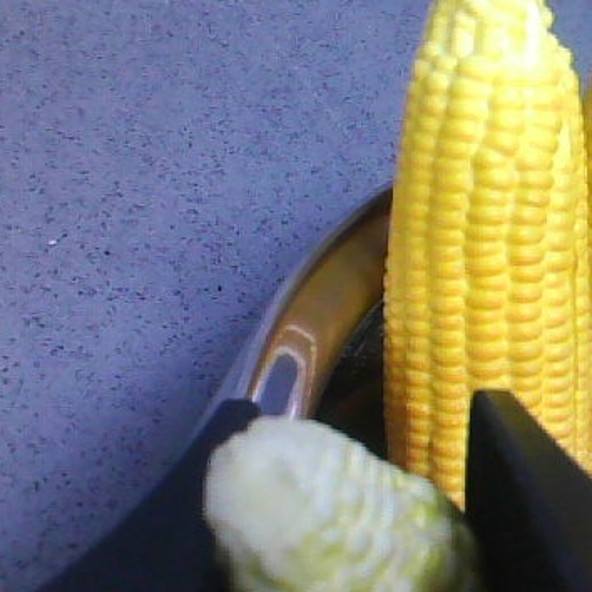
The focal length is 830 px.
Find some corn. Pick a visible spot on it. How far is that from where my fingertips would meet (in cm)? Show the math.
Where the fingertips would meet: pixel (361, 448), depth ≈ 12.0 cm
Corn: pixel (485, 285), depth ≈ 17.3 cm
Ahead = object depth − fingertip depth = 17.3 − 12.0 = 5.3 cm
Right of the fingertips ≈ 2.6 cm
Down from the fingertips ≈ -2.1 cm
Total distance = √(ahead² + right² + down²) = √(5.3² + 2.6² + (-2.1)²) = 6.3 cm
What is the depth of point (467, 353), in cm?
17.7
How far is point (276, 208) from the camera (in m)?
0.377
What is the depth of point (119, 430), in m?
0.288
